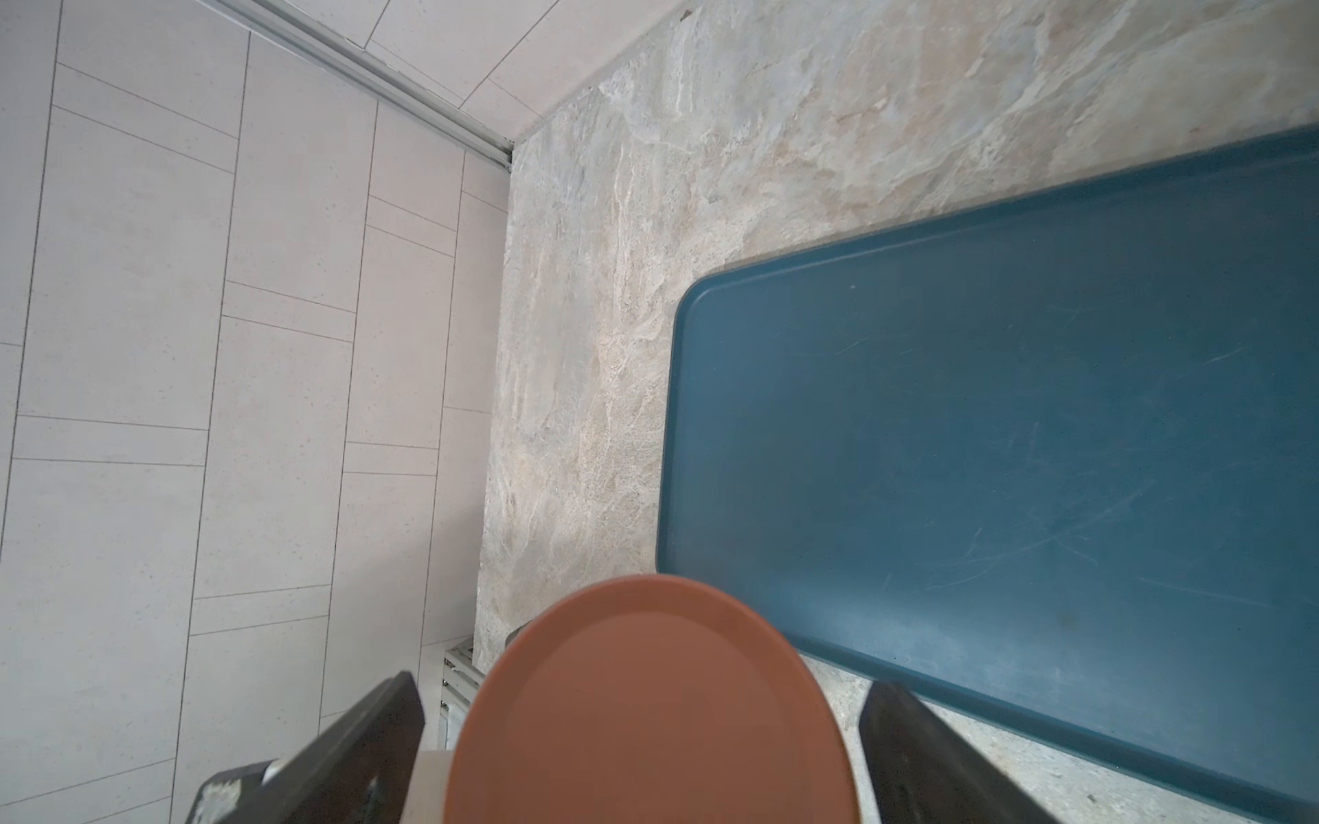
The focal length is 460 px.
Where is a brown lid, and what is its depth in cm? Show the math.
Position in the image: (721, 736)
Edges: (475, 699), (823, 698)
Size in pixels = √((823 − 475)² + (699 − 698)²) = 348 px
True size ≈ 6.5 cm
Distance = focal length × true size ÷ size in pixels = 460 × 6.5 ÷ 348 = 8.6 cm
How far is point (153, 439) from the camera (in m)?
0.48
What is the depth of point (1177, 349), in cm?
22.0
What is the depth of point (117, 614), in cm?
47.0
